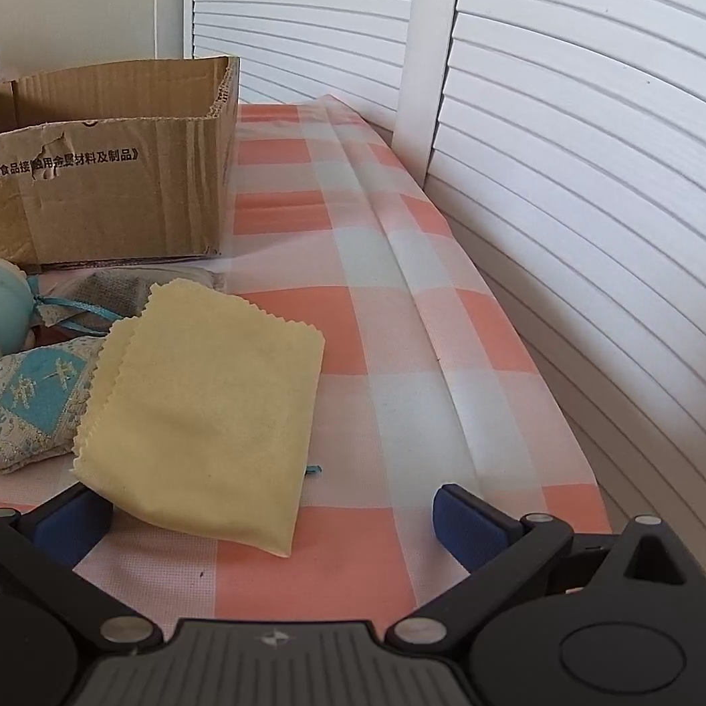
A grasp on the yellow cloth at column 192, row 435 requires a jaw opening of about 7.0 cm.
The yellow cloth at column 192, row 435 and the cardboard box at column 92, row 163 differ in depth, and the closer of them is the yellow cloth.
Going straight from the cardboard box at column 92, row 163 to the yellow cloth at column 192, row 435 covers 13.8 cm.
